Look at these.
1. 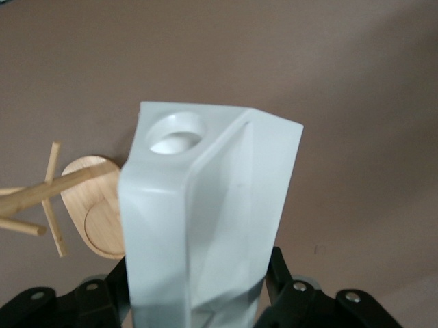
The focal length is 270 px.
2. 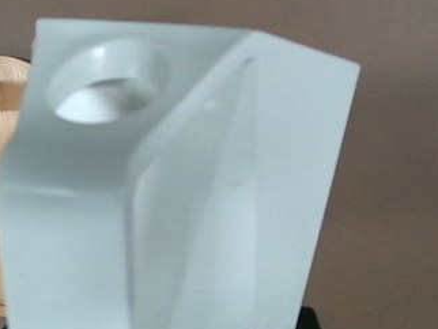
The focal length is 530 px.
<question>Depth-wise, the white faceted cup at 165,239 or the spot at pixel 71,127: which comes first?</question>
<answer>the spot at pixel 71,127</answer>
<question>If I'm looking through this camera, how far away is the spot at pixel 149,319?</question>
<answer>approx. 4.5 in</answer>
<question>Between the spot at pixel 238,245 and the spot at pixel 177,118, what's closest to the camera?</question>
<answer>the spot at pixel 177,118</answer>
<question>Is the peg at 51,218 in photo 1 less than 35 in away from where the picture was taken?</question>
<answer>yes</answer>
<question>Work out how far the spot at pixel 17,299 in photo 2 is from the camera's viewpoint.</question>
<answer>approx. 3.6 in</answer>
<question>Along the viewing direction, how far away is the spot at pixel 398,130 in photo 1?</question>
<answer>approx. 20.9 in</answer>
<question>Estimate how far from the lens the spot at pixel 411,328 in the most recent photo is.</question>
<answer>approx. 18.4 in</answer>
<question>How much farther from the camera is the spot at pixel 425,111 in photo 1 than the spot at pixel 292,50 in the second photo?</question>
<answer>16.3 in</answer>
